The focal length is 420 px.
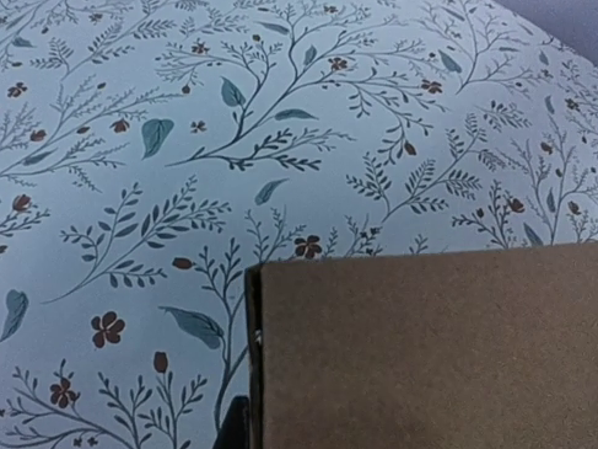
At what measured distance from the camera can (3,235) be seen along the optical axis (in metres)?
0.18

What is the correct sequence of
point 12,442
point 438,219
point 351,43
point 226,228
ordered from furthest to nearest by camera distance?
point 351,43 → point 438,219 → point 226,228 → point 12,442

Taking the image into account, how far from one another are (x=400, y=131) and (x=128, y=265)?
18.9 centimetres

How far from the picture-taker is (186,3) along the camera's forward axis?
331 millimetres

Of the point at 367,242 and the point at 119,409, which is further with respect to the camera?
the point at 367,242

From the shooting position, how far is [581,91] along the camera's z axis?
35.5cm

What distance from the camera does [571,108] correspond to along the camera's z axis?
33.0cm

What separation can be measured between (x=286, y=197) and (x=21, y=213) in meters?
0.15

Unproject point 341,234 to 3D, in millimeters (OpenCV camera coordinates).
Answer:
(22, 5, 218)

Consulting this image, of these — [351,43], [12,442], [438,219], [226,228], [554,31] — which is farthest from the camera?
[554,31]

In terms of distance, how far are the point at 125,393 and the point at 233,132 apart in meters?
0.16

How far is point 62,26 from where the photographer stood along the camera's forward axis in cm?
29.5

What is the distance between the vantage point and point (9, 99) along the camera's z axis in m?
0.24

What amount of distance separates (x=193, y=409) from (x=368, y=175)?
0.522 feet

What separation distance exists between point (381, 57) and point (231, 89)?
0.429 feet

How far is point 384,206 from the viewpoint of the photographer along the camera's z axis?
9.15 inches

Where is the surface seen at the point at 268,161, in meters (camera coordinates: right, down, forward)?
(-0.018, -0.036, 0.238)

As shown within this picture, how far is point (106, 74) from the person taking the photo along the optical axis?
26.3 centimetres

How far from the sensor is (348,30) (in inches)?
13.15

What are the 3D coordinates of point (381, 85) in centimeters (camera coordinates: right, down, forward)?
(6.2, -10.2, 29.5)

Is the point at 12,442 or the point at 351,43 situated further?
the point at 351,43

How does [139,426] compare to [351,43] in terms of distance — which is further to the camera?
[351,43]
